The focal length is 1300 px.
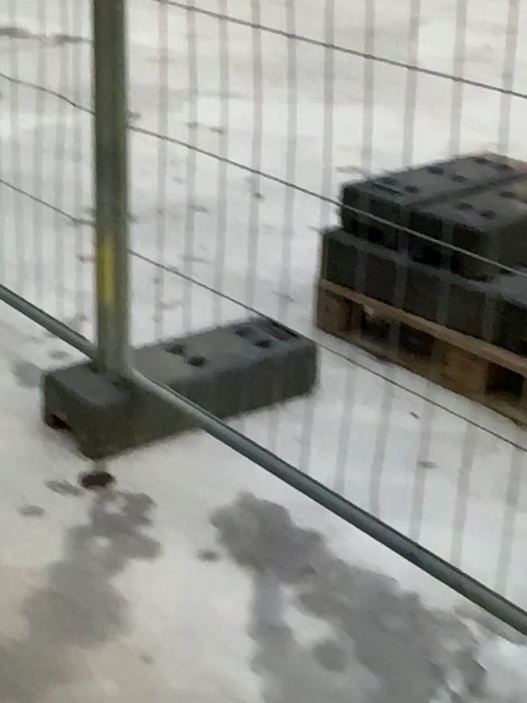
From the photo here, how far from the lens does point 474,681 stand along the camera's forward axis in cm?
230

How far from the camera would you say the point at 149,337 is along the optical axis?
3.49 m

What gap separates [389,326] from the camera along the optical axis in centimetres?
347

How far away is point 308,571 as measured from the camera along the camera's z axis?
2616 millimetres

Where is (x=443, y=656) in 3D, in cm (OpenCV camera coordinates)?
(32, 55, 236)

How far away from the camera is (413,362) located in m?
3.44

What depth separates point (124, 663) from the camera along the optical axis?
7.72 ft

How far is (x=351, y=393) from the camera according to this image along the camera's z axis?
3.34 meters

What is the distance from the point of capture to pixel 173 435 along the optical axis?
312 centimetres

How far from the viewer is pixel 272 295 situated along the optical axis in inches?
152

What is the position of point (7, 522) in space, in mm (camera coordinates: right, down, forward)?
(-526, 350, 2773)

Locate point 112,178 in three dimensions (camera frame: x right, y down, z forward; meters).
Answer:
(-0.33, -0.38, 2.88)
